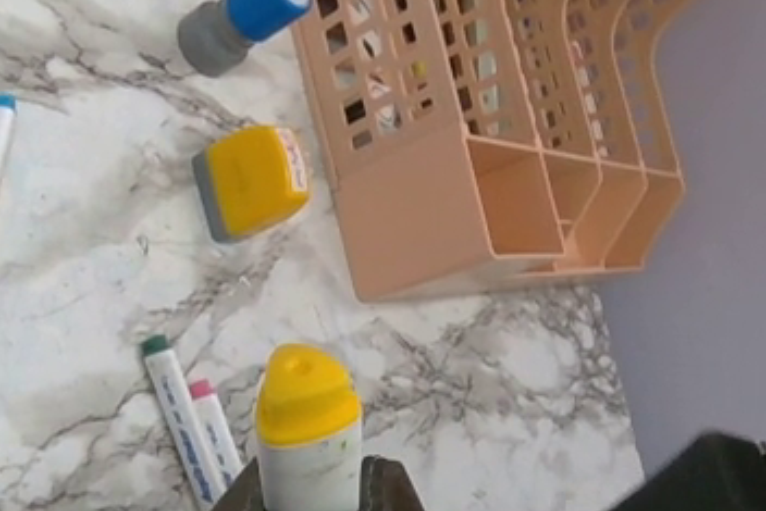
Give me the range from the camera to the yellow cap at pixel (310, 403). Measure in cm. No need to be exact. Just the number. 11
